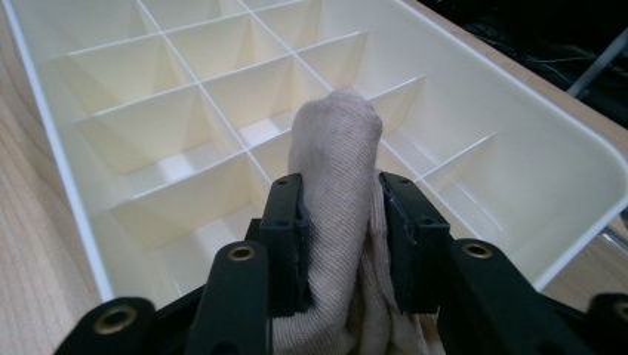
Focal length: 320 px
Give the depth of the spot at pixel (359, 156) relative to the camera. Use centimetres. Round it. Estimated at 8 centimetres.
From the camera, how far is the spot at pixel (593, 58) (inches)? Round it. The spot at pixel (593, 58) sits about 65 inches away.
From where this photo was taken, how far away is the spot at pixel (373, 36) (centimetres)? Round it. Approximately 23 centimetres.
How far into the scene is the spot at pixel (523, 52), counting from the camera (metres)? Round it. Around 1.67 metres.
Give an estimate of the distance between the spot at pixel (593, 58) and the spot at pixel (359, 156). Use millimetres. I'd say 2193 millimetres.
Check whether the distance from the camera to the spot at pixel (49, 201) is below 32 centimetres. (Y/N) Y
